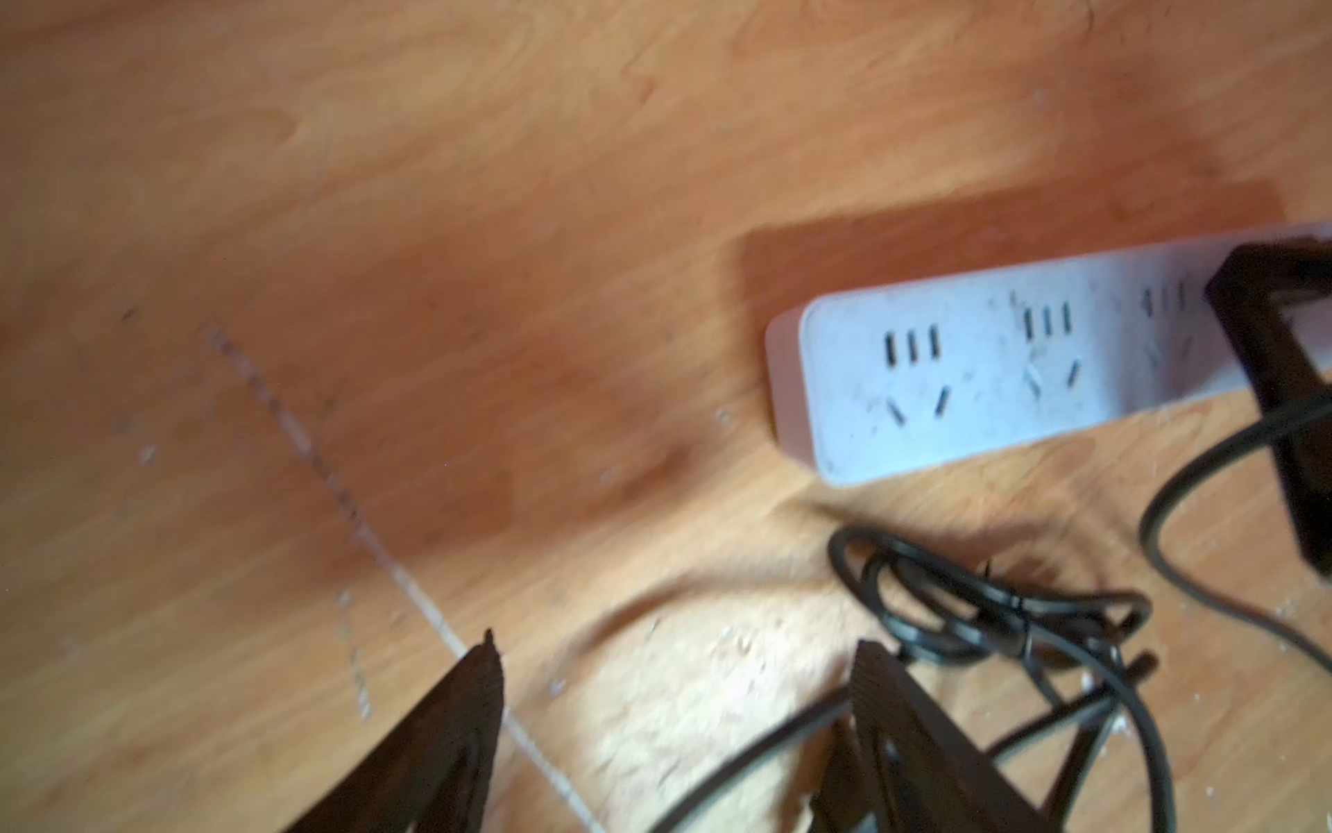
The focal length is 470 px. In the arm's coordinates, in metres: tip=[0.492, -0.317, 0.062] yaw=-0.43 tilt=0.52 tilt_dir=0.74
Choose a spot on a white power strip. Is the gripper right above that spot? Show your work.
White power strip: at (932, 371)
Going straight down, the gripper lands at: (645, 595)
Offset right in the picture ≈ 0.069 m
Offset up in the picture ≈ 0.058 m
Picture right, in the arm's axes = (cos(yaw), sin(yaw)) = (cos(-0.43), sin(-0.43)) = (0.909, -0.417)
Picture up, in the arm's axes = (-sin(yaw), cos(yaw)) = (0.417, 0.909)
Move = offset right × picture right + offset up × picture up = 0.069 × (0.909, -0.417) + 0.058 × (0.417, 0.909) = (0.087, 0.024) m
New position = tip + move = (0.492, -0.317) + (0.087, 0.024) = (0.579, -0.293) m
Length of the move = √(0.087² + 0.024²) = 0.090 m
Lined up (within 0.02 m)? 0.090 ≥ 0.02, so no
